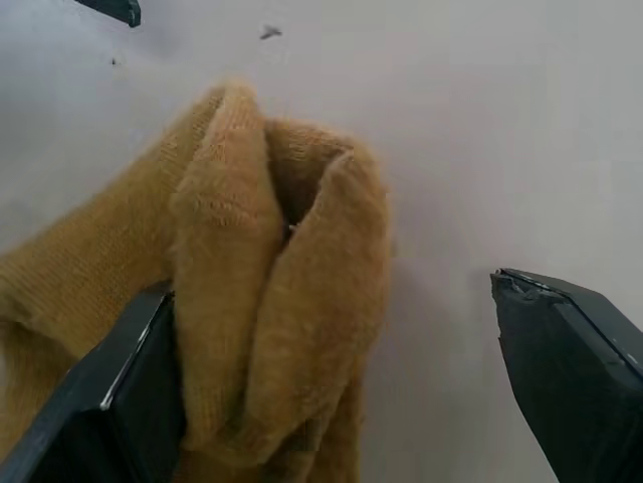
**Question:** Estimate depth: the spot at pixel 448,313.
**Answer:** 10.2 centimeters

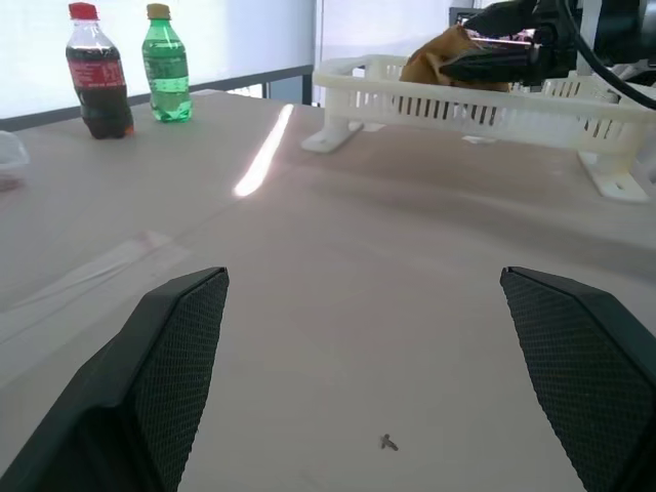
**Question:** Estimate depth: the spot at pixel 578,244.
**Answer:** 33.6 centimeters

